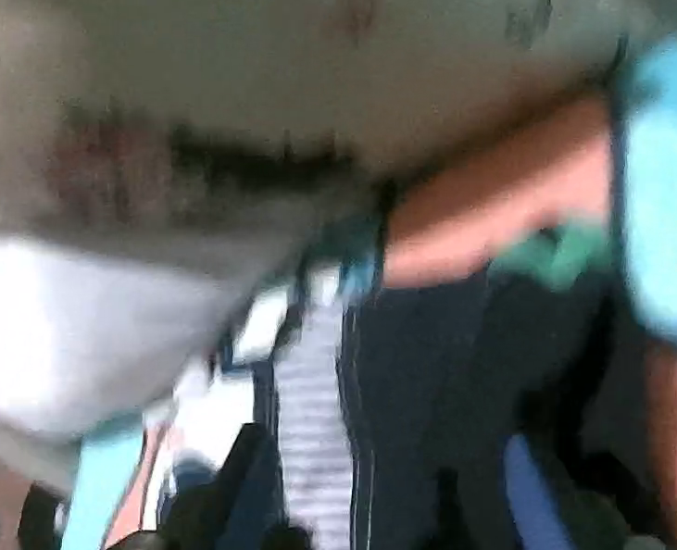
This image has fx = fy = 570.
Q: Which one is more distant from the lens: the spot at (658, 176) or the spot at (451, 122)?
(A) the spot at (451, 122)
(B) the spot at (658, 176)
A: A
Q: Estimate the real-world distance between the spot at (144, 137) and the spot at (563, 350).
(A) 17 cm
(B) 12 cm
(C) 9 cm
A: A
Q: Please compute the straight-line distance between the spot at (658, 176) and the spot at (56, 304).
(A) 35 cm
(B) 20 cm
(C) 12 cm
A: A
